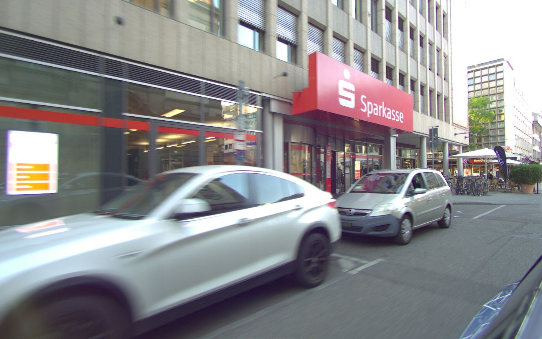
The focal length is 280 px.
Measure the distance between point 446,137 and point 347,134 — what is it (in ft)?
39.1

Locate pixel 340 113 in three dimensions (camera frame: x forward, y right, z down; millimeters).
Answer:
(10552, 2742, -1924)

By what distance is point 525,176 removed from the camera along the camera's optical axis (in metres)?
18.5

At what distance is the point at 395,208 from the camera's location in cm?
576

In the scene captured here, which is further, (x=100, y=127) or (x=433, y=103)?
(x=433, y=103)

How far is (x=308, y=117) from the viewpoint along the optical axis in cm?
1146

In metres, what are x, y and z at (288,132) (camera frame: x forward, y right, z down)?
(12.41, 0.96, -1.42)

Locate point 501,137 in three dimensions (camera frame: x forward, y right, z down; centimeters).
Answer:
(4262, 3559, -416)

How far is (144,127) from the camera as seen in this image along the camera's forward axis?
7.01 metres

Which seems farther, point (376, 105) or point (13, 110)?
point (376, 105)

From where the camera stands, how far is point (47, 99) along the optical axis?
6243 mm

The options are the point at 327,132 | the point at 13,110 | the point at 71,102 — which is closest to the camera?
the point at 13,110

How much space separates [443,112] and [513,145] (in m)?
31.1

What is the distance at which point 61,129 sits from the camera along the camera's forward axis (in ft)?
21.0

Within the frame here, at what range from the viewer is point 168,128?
743 cm

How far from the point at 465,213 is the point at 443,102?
629 inches

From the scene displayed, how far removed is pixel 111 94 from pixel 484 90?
5429cm

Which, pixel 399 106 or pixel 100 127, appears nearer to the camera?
pixel 100 127

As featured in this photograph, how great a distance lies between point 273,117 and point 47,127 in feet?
21.6

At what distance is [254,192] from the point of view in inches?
157

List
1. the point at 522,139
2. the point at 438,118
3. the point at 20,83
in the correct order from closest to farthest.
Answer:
the point at 20,83, the point at 438,118, the point at 522,139

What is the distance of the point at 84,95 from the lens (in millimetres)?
6725

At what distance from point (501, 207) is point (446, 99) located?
14.4m
